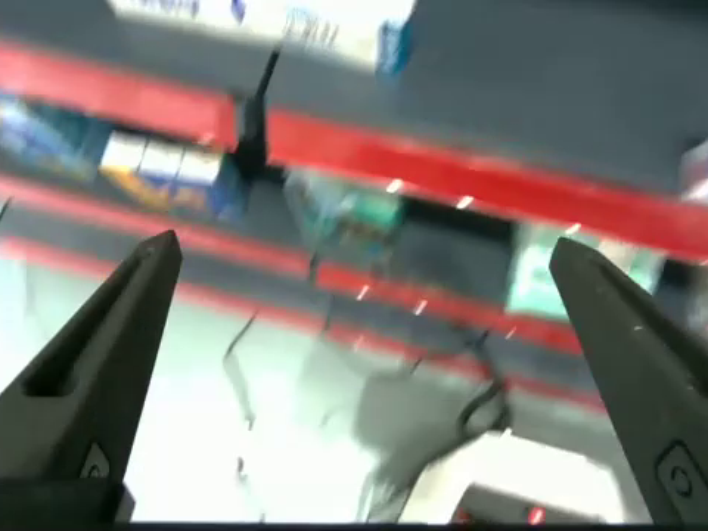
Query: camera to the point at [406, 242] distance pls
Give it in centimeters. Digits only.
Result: 72.9
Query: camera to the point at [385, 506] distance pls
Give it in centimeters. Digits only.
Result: 103.0
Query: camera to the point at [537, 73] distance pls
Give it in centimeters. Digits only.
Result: 33.7
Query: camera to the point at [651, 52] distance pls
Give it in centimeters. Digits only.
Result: 34.2
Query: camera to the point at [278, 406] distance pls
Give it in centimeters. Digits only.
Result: 116.5
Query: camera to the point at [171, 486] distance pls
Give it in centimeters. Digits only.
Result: 115.8
